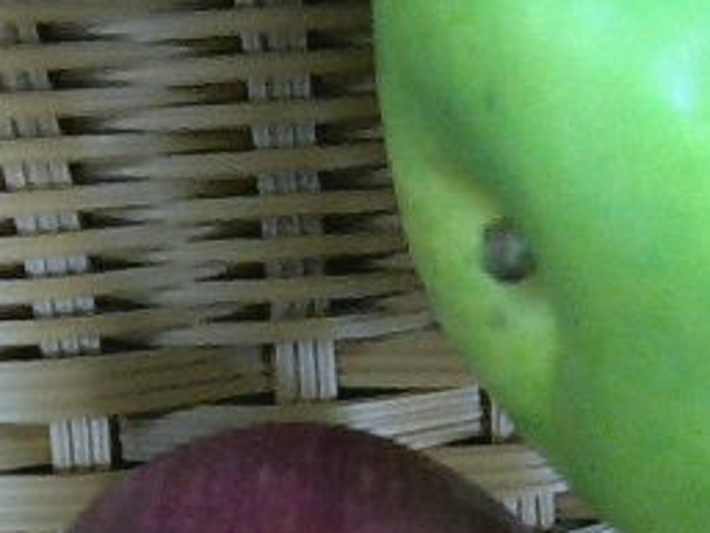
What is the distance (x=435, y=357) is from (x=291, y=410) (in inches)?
0.84

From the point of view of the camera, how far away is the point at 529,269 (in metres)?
0.13

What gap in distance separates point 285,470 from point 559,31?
52 mm

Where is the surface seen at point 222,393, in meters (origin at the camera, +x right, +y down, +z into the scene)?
(-0.018, 0.017, 0.176)

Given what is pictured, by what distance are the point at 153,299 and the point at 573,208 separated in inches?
2.84

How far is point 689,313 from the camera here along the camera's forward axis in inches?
4.49

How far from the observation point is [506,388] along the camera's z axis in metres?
0.14

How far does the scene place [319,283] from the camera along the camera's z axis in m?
0.17

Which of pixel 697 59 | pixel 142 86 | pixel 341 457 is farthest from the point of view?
pixel 142 86

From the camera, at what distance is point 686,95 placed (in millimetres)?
107

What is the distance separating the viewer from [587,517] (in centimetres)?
19.5

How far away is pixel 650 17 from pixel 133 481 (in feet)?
0.24

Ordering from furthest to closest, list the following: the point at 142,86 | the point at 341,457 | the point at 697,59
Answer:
1. the point at 142,86
2. the point at 341,457
3. the point at 697,59

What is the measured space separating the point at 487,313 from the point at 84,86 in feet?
0.20

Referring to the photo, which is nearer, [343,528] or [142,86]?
[343,528]

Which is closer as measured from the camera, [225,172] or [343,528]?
[343,528]

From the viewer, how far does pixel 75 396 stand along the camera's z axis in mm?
169

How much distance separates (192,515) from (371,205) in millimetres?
59

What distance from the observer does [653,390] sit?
12.1cm

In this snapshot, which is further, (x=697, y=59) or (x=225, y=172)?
(x=225, y=172)

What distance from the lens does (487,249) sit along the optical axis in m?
0.13

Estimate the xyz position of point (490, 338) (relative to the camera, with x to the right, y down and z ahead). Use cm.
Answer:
(1.4, 0.8, 13.7)

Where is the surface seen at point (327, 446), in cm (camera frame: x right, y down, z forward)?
(-0.3, 2.0, 14.1)
